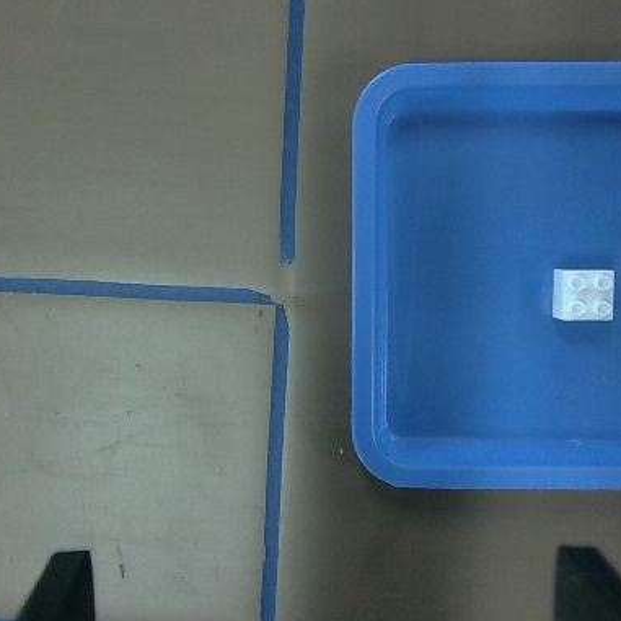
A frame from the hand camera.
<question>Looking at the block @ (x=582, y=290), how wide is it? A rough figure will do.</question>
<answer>About 4 centimeters.</answer>
